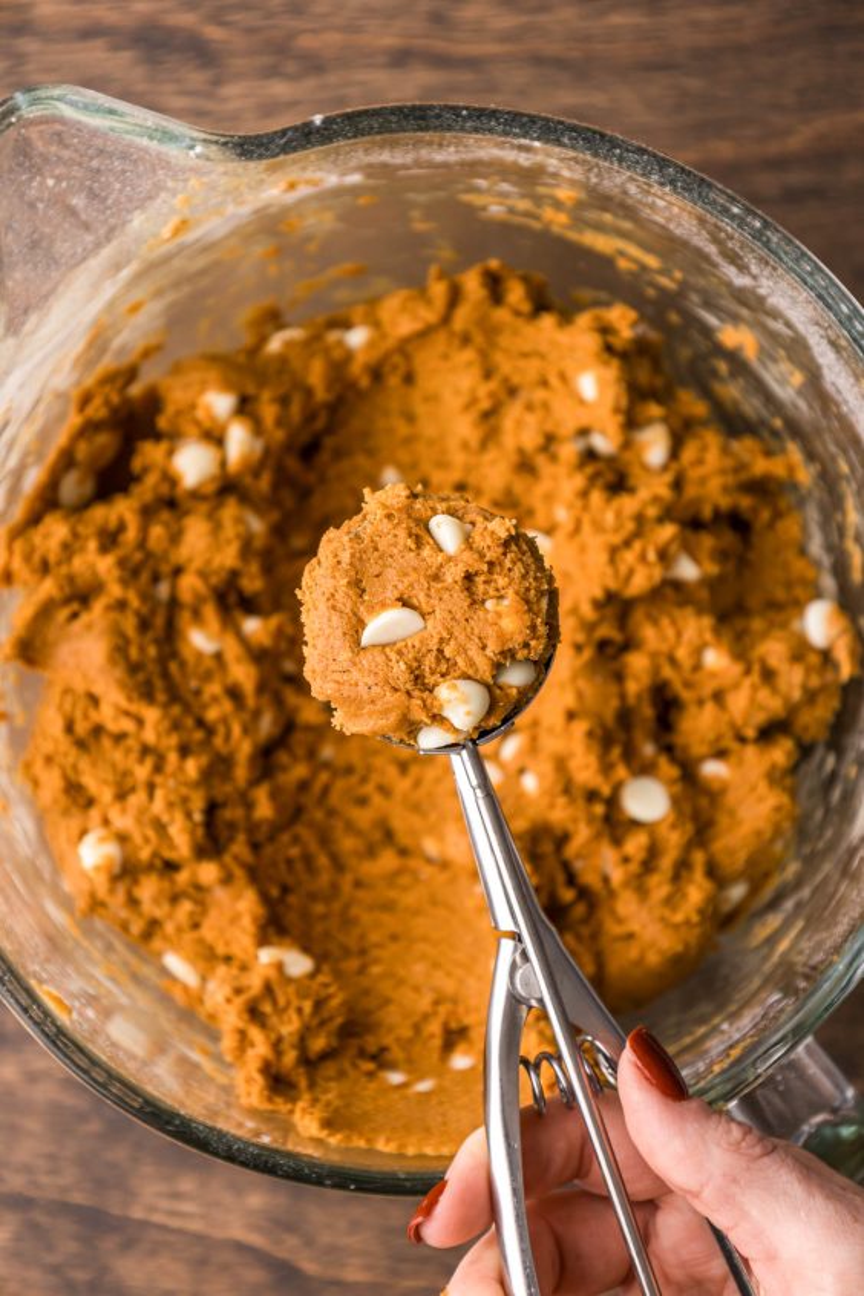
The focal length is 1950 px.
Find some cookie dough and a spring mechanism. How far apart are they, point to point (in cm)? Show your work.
Cookie dough: pixel (425, 619), depth ≈ 32.6 cm
Spring mechanism: pixel (555, 1065), depth ≈ 34.5 cm
Gap across the image ≈ 8.2 cm
Depth gap = 34.5 - 32.6 = 1.9 cm
Total distance = √(gap across the image² + depth gap²) = √(8.2² + 1.9²) = 8.4 cm
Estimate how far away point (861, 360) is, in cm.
36.9
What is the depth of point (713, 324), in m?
0.401
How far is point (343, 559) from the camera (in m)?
0.326
